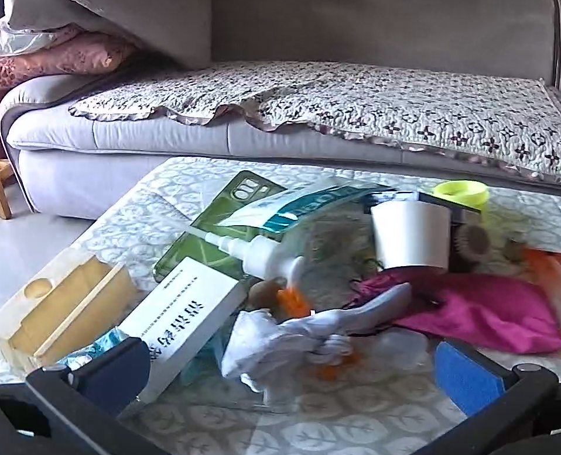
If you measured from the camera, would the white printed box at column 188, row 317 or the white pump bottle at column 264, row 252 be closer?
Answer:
white printed box
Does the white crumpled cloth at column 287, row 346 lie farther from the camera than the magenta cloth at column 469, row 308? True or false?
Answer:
false
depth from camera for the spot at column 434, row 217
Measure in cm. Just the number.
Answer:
21.8
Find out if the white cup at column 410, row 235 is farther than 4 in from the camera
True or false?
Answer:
true
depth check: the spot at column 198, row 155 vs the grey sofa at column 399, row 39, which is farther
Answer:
grey sofa at column 399, row 39
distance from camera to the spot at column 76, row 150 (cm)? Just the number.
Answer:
78.0
